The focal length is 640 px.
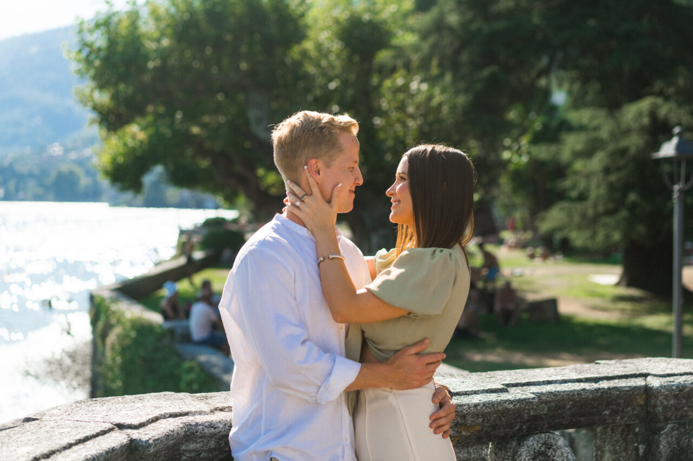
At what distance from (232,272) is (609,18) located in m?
15.6

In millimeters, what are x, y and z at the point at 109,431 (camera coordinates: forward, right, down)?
(2043, -758, 641)

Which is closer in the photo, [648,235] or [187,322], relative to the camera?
[187,322]

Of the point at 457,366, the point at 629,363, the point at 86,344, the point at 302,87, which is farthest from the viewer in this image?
the point at 86,344

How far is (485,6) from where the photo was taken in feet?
55.5

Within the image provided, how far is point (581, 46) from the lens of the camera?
15.5 meters

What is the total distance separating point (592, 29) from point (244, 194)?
11608 mm

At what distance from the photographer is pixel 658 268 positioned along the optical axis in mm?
18578

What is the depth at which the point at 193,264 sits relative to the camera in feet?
87.0

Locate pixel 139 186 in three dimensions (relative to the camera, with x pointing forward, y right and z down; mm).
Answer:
(21125, -6838, -1448)

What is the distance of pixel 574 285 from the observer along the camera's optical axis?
21531 mm

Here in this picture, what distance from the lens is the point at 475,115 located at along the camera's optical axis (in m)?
16.1

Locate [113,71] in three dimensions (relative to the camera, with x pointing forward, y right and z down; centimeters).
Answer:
(1505, -548, -374)

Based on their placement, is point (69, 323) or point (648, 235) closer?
point (648, 235)

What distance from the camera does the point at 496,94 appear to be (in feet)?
53.5

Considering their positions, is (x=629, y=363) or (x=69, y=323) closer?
(x=629, y=363)

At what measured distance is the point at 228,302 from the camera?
214cm

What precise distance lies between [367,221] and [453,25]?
575 cm

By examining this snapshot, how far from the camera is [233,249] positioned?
33688 mm

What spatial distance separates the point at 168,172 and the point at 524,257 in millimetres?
17954

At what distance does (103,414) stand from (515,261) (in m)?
29.6

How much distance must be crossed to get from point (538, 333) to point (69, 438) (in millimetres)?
13582

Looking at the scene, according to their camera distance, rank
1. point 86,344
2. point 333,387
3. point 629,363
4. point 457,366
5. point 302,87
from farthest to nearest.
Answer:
point 86,344 → point 302,87 → point 457,366 → point 629,363 → point 333,387
